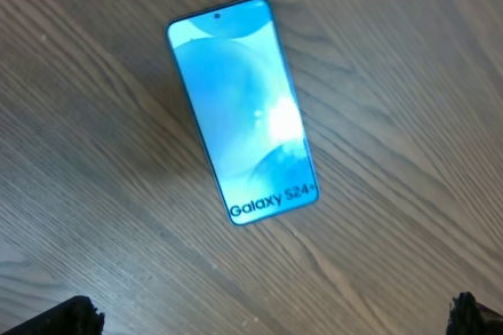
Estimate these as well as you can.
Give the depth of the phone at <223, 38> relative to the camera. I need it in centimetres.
That's 25.7 cm.
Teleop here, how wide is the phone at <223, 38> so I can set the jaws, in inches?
About 2.9 in.
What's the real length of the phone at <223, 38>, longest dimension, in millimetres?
156 mm end to end.
